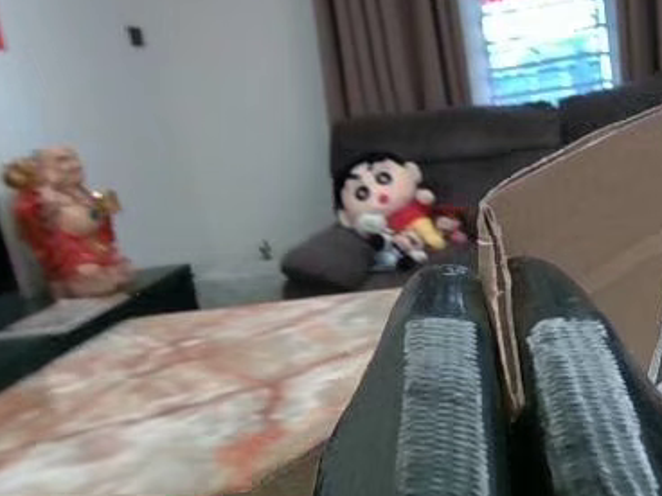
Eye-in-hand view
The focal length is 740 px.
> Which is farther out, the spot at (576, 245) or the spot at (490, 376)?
spot at (576, 245)
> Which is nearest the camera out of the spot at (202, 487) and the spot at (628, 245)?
spot at (628, 245)
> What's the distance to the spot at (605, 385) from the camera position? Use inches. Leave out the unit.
2.4
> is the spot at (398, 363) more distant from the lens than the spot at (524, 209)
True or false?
False.
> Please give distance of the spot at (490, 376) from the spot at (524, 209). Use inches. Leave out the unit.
1.8
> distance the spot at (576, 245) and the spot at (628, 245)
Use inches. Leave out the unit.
0.7
